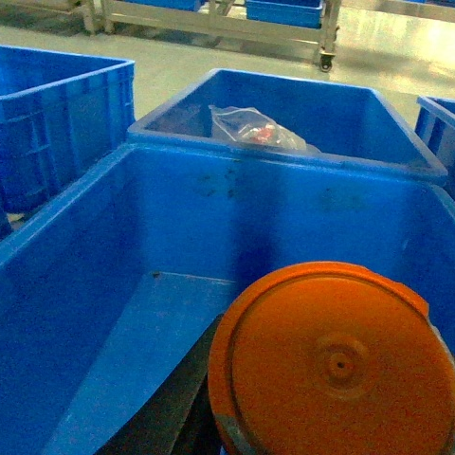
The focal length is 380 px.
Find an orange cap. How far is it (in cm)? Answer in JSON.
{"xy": [330, 362], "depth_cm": 6.4}
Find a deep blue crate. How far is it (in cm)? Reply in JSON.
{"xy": [58, 108], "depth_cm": 56.8}
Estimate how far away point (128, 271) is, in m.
0.411
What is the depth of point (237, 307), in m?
0.074
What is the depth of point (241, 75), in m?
0.795
